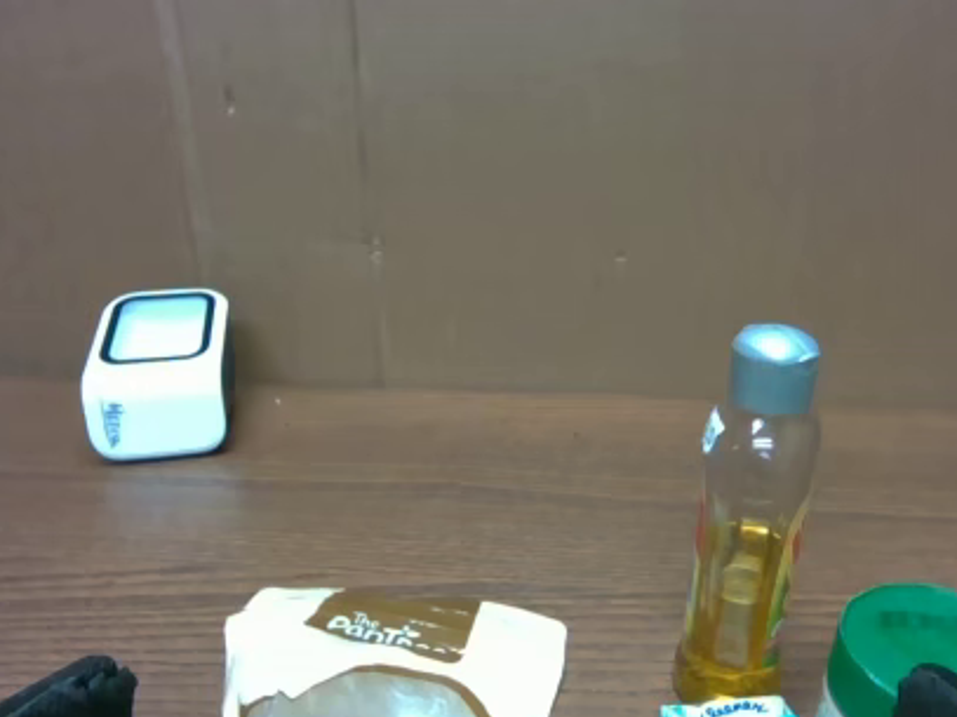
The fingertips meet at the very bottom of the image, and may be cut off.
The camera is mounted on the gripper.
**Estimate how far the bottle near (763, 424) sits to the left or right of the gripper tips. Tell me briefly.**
Around 8.3 centimeters right.

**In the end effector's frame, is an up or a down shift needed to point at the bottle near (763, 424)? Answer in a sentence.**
Shift down.

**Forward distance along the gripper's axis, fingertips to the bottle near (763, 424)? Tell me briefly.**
18.0 centimeters more.

